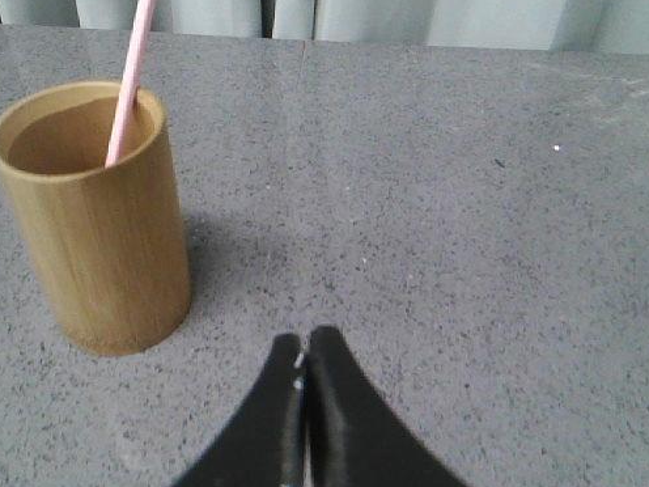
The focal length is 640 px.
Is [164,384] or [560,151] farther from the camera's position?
[560,151]

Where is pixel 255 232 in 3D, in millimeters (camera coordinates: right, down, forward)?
(-47, -8, 437)

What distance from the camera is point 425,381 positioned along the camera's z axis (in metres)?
0.36

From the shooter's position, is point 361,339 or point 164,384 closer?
point 164,384

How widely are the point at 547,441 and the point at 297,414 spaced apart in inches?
11.17

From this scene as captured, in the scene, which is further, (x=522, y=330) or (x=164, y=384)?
(x=522, y=330)

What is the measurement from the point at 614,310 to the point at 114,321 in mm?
290

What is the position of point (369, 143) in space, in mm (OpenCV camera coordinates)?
(36, -81, 516)

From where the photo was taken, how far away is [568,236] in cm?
44.5

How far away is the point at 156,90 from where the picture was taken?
22.08 inches

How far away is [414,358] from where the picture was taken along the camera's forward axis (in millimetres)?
369

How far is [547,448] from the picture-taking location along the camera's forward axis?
13.15 inches

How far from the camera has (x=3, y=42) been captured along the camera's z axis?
2.009 ft

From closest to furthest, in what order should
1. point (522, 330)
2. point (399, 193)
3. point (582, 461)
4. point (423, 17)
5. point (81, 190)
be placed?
point (81, 190) < point (582, 461) < point (522, 330) < point (399, 193) < point (423, 17)

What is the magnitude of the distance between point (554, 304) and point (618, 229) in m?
0.09

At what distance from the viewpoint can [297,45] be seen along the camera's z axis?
2.056 ft

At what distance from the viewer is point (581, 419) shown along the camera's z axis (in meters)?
0.35

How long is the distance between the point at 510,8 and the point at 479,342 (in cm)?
38.7

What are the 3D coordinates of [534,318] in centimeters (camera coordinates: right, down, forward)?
(12.5, 4.4, 39.3)

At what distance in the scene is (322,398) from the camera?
0.09 meters

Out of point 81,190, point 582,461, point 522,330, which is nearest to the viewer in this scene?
point 81,190

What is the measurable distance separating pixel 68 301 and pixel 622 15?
59.7 centimetres

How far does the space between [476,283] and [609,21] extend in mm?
402
